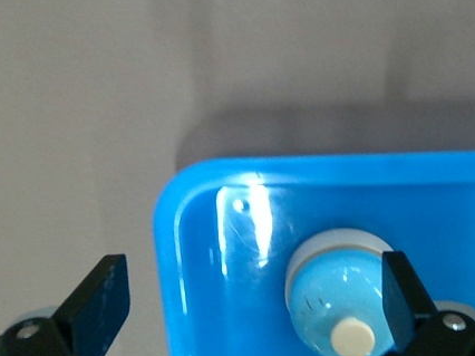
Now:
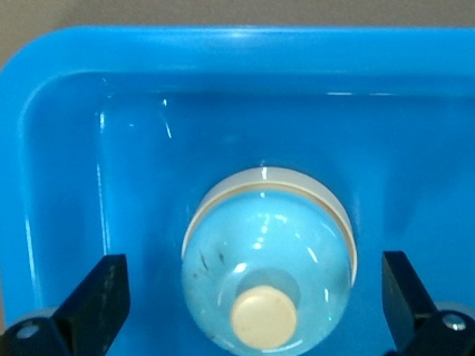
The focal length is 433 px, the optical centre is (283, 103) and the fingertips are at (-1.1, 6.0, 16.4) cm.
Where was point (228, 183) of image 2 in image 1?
[313, 243]
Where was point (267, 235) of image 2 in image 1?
[348, 282]
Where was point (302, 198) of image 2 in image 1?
[367, 253]
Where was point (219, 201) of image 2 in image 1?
[310, 258]
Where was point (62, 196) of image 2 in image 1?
[200, 259]
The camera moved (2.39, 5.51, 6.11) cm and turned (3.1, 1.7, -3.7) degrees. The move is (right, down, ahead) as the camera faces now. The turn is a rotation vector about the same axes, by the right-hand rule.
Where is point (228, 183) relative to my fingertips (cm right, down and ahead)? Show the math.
In image 1: (313, 243)
Lens distortion: small
Corrected for the turn = (313, 243) rotated by (-3.1, -1.7, 3.7) degrees = (291, 270)
Disparity in y = 270 - 183 = 87 px
Pixels from centre = 270 - 103 = 167 px
Depth = (focal length · move down - pixels from centre · move ahead) / disparity = (433 · 5.51 - 167 · 6.11) / 87 = (2385.83 - 1020.37) / 87 = 1365.46 / 87 = 15.7 cm
Right of the camera = (x - centre x) · depth / focal length = (228 - 283) · 15.7 / 433 = -2.0 cm
Down from the camera = (y - centre y) · depth / focal length = (183 - 103) · 15.7 / 433 = 2.9 cm
Offset = (right, down, depth) - fingertips = (-2.0, 2.9, 15.7) - (-1.1, 6.0, 16.4) = (-0.9, -3.1, -0.7) cm
Between the fingers? no
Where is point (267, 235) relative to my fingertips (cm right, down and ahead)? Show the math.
In image 1: (348, 282)
Lens distortion: small
Corrected for the turn = (348, 282) rotated by (-3.1, -1.7, 3.7) degrees = (324, 313)
Disparity in y = 313 - 235 = 78 px
Pixels from centre = 313 - 103 = 210 px
Depth = (focal length · move down - pixels from centre · move ahead) / disparity = (433 · 5.51 - 210 · 6.11) / 78 = (2385.83 - 1283.1) / 78 = 1102.73 / 78 = 14.1 cm
Right of the camera = (x - centre x) · depth / focal length = (267 - 283) · 14.1 / 433 = -0.5 cm
Down from the camera = (y - centre y) · depth / focal length = (235 - 103) · 14.1 / 433 = 4.3 cm
Offset = (right, down, depth) - fingertips = (-0.5, 4.3, 14.1) - (-1.1, 6.0, 16.4) = (0.6, -1.7, -2.3) cm
Between the fingers? no
